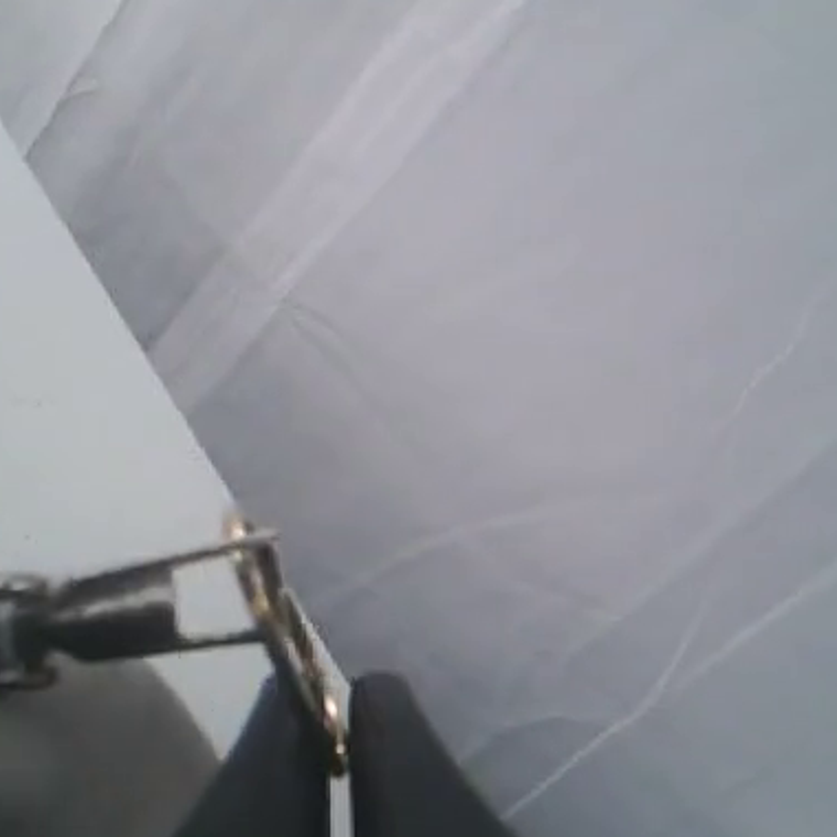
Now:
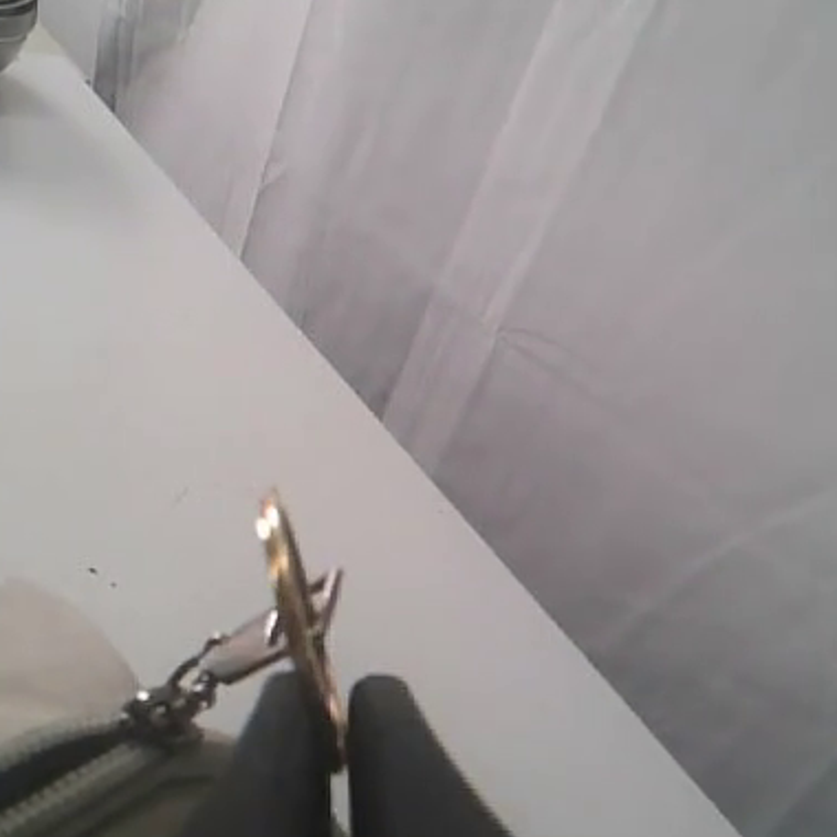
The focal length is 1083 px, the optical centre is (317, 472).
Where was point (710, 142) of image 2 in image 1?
[514, 186]
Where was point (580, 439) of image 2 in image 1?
[338, 419]
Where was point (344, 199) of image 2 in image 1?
[154, 135]
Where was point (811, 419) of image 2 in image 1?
[543, 444]
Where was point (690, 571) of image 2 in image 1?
[410, 555]
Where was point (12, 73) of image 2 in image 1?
out of view
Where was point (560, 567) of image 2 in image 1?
[292, 532]
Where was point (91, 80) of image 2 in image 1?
out of view
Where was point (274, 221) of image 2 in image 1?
[70, 135]
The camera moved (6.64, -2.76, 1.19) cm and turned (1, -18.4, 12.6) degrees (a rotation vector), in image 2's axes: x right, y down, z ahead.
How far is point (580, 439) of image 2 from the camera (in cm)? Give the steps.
Match in image 1: (338, 419)
Lens distortion: small
Corrected for the turn = (338, 419) rotated by (-1, 18.4, -12.6) degrees = (686, 392)
Disparity in x = 686 - 580 = 106 px
Pixels from centre = 686 - 317 = 369 px
Depth = (focal length · move right - pixels from centre · move ahead) / disparity = (1083 · 6.64 - 369 · 1.19) / 106 = (7191.12 - 439.11) / 106 = 6752.01 / 106 = 63.7 cm
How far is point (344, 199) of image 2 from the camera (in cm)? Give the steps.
Match in image 1: (154, 135)
Lens distortion: small
Corrected for the turn = (154, 135) rotated by (-1, 18.4, -12.6) degrees = (435, 163)
Disparity in x = 435 - 344 = 91 px
Pixels from centre = 435 - 317 = 118 px
Depth = (focal length · move right - pixels from centre · move ahead) / disparity = (1083 · 6.64 - 118 · 1.19) / 91 = (7191.12 - 140.42) / 91 = 7050.7 / 91 = 77.5 cm
